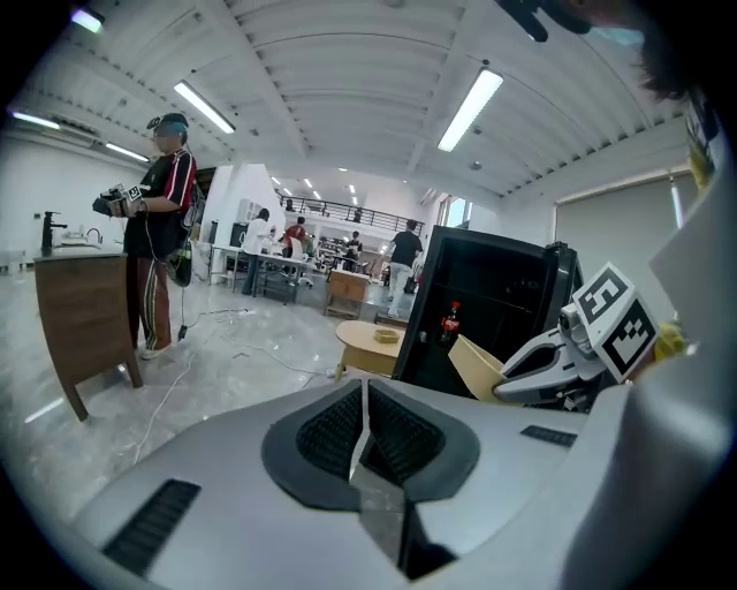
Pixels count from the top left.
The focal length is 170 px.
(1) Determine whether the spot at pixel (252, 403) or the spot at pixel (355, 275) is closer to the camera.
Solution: The spot at pixel (252, 403).
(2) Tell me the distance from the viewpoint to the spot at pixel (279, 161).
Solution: 2.66 m.
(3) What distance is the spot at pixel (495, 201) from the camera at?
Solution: 2.58 m.
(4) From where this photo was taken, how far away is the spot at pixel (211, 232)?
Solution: 2.81 m.
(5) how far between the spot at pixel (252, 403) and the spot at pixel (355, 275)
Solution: 2.12 m.
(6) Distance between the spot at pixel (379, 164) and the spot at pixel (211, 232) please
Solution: 3.61 m.
